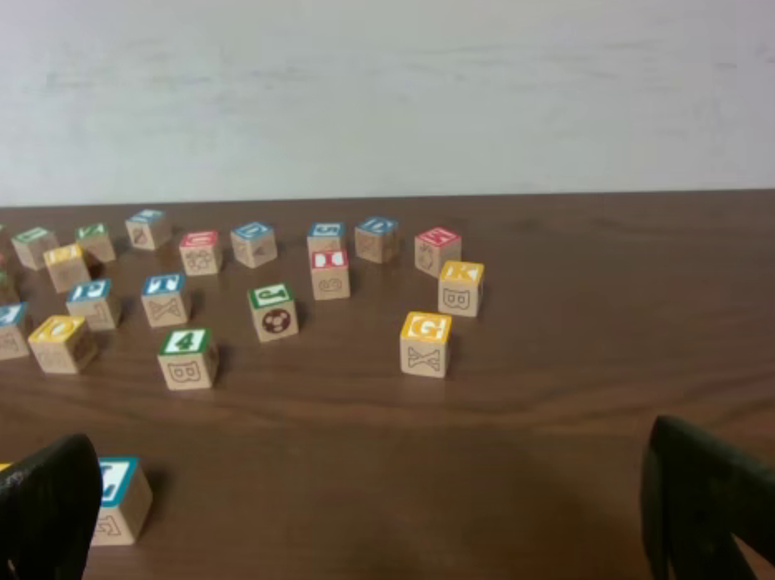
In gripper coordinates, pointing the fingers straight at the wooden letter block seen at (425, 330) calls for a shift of 4 centimetres to the right and 10 centimetres down.
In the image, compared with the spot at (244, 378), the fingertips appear lower.
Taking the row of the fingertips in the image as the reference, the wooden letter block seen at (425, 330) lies above it.
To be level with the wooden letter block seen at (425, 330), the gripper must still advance 23 centimetres.
